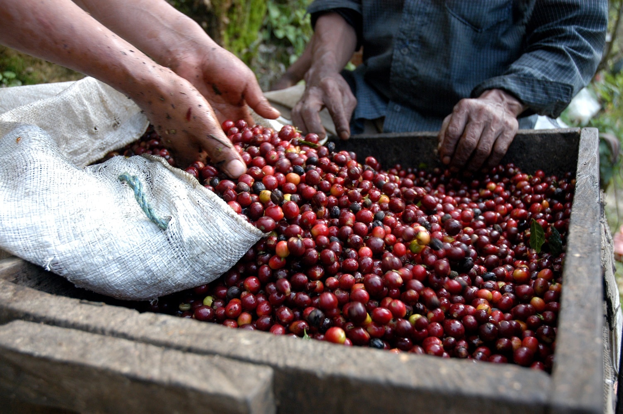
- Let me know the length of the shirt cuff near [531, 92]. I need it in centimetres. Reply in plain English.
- Somewhere around 12.0 centimeters.
